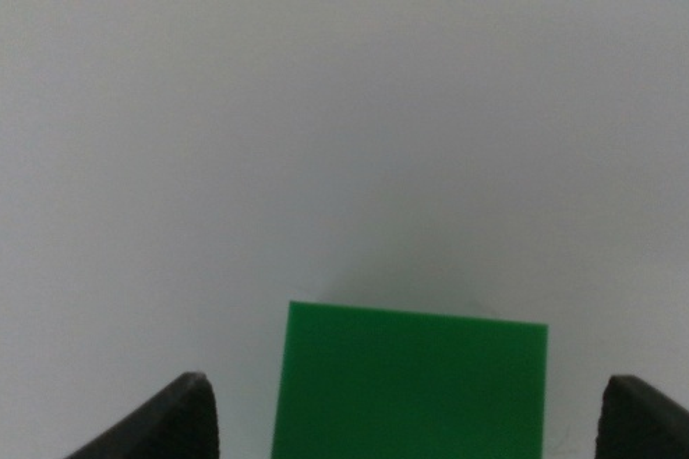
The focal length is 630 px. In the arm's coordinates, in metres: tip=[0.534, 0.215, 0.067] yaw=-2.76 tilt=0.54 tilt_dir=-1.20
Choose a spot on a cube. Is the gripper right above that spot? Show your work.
Cube: at (410, 405)
Spot straight below the gripper: (409, 416)
Gap right in the image ≈ 0.000 m
Gap up in the image ≈ 0.002 m
Image right, in the arm's axes = (cos(yaw), sin(yaw)) = (cos(-2.76), sin(-2.76)) = (-0.928, -0.372)
Image up, in the arm's axes = (-sin(yaw), cos(yaw)) = (0.372, -0.928)
Move = gap right × image right + gap up × image up = 0.000 × (-0.928, -0.372) + 0.002 × (0.372, -0.928) = (0.001, -0.002) m
Target = tip + move = (0.534, 0.215) + (0.001, -0.002) = (0.535, 0.213) m
Distance to move = √(0.001² + (-0.002)²) = 0.002 m
Lined up (within 0.02 m)? 0.002 < 0.02, so yes
